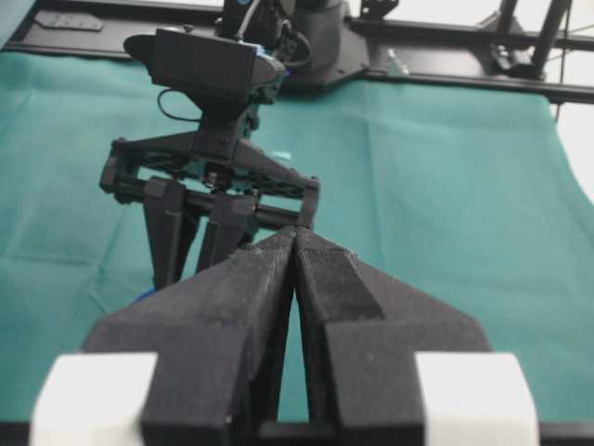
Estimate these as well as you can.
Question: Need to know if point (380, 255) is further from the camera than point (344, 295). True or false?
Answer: true

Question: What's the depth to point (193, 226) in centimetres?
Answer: roughly 37.0 centimeters

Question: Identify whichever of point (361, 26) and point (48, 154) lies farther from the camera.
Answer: point (361, 26)

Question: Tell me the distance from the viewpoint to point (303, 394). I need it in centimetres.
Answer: roughly 40.4 centimeters

